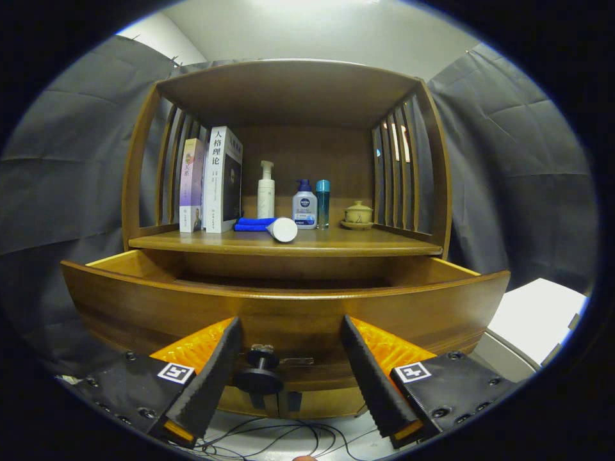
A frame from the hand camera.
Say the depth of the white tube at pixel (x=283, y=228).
Roughly 301 mm from the viewpoint.
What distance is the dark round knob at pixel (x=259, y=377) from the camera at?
That's 97 mm.
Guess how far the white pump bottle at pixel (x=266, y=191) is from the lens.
Around 511 mm.
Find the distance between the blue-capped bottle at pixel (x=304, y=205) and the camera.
Approximately 506 mm.
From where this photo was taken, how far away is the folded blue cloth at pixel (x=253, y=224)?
Its depth is about 452 mm.
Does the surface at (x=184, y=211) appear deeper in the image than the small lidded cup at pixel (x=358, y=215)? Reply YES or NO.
NO.
